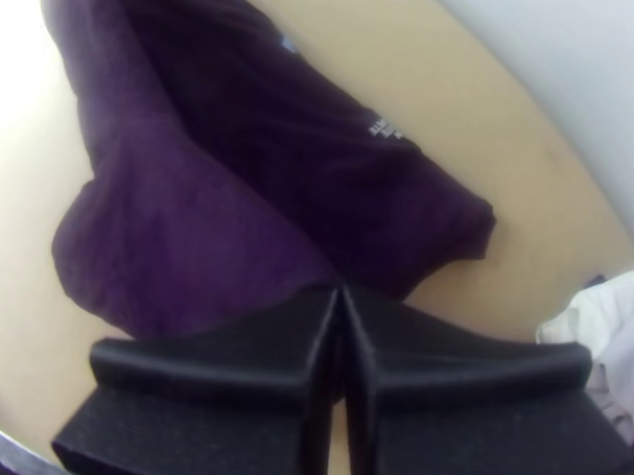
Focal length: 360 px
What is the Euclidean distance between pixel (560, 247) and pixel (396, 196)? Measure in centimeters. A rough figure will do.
21cm.
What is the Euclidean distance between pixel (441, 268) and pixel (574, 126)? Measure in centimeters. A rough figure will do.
33cm.
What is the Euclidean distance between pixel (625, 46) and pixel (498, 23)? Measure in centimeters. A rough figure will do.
19cm.
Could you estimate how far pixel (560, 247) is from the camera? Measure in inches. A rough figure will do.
13in.
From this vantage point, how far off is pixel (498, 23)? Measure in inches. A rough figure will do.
16in.
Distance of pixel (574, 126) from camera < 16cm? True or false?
False.
